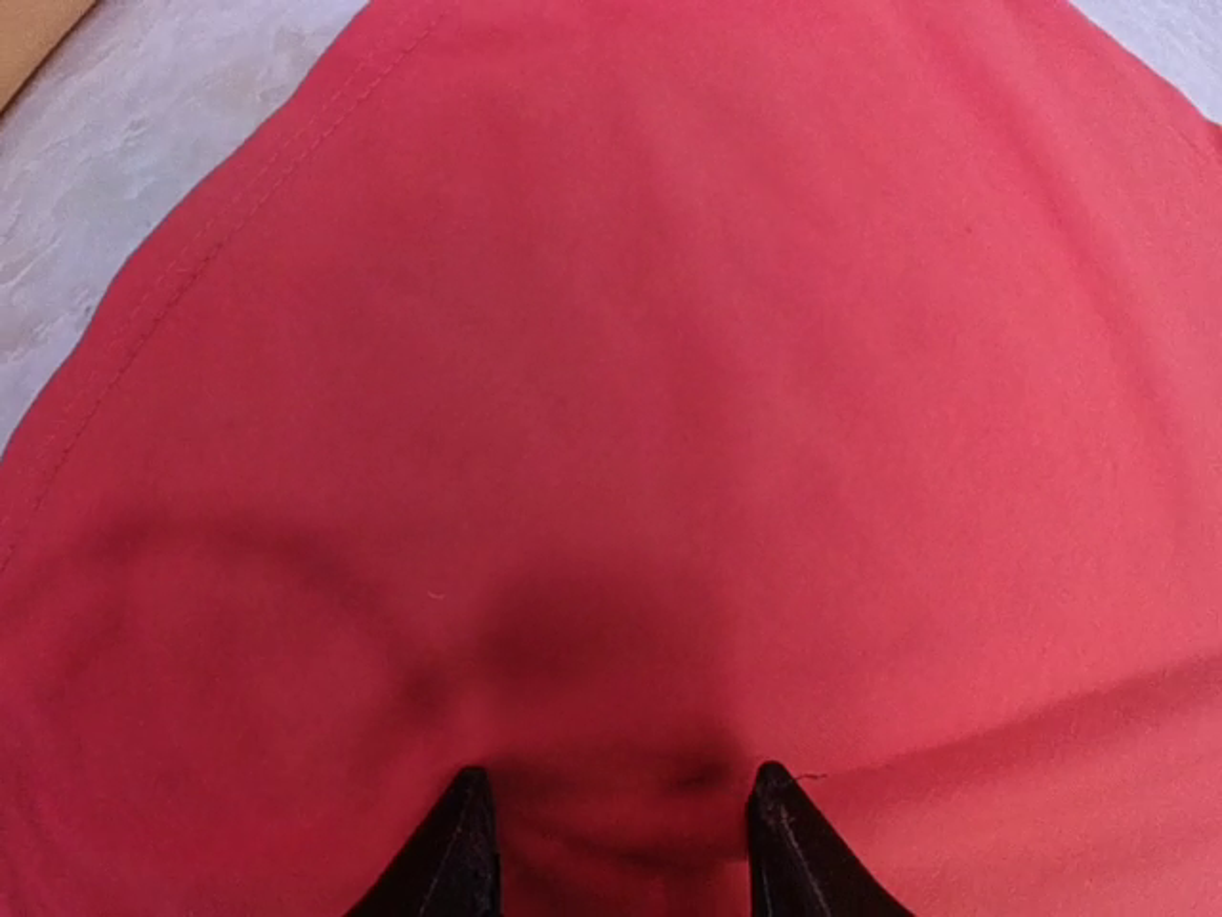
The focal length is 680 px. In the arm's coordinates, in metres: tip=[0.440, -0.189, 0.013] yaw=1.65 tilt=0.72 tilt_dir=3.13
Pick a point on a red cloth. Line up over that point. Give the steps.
Red cloth: pixel (611, 383)
Where the gripper would land: (620, 792)
Gap right in the picture ≈ -0.001 m
Gap up in the picture ≈ 0.065 m
Picture right, in the arm's axes = (cos(yaw), sin(yaw)) = (cos(1.65), sin(1.65)) = (-0.079, 0.997)
Picture up, in the arm's axes = (-sin(yaw), cos(yaw)) = (-0.997, -0.079)
Move = gap right × picture right + gap up × picture up = -0.001 × (-0.079, 0.997) + 0.065 × (-0.997, -0.079) = (-0.065, -0.006) m
Target = tip + move = (0.440, -0.189) + (-0.065, -0.006) = (0.375, -0.195) m
Distance to move = √((-0.065)² + (-0.006)²) = 0.065 m
Lined up to begin with (within 0.02 m)? 0.065 ≥ 0.02, so no
